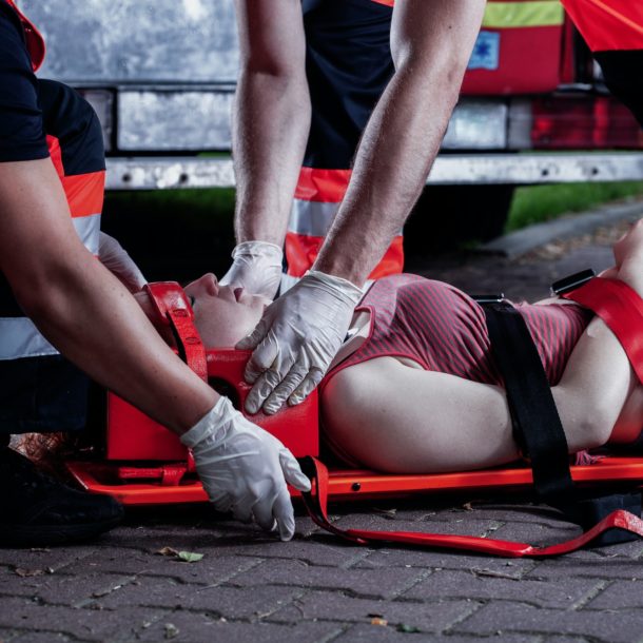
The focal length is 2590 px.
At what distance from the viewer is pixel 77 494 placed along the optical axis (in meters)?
5.09

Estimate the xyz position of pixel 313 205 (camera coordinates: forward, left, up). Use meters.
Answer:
(8.15, 0.02, 0.37)

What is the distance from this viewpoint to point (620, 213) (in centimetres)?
1789

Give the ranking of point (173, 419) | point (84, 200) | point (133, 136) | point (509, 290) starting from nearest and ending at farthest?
point (173, 419) → point (84, 200) → point (133, 136) → point (509, 290)

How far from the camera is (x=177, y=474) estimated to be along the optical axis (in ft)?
17.1

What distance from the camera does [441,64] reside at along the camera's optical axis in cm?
571

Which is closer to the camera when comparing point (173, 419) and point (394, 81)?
point (173, 419)

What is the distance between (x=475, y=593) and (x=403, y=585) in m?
0.16

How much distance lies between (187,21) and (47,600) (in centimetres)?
513

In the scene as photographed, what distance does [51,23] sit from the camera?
29.0ft

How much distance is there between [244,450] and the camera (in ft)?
15.8

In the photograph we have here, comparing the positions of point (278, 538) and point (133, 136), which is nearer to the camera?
point (278, 538)

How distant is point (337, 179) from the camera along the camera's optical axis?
8156mm

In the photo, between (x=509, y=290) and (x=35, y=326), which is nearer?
(x=35, y=326)

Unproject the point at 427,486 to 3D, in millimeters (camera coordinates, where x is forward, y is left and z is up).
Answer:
(5363, -219, -341)

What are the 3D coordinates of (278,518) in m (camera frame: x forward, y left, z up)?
(4.94, 0.08, -0.37)

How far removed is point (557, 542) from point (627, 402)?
24.3 inches

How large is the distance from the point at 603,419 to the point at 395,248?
9.55ft

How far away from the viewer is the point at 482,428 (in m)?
5.37

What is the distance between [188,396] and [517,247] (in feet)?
32.0

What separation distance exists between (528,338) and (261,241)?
140 cm

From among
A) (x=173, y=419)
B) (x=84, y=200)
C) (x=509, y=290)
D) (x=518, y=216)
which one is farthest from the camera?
(x=518, y=216)

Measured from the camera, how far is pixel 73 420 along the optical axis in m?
5.39
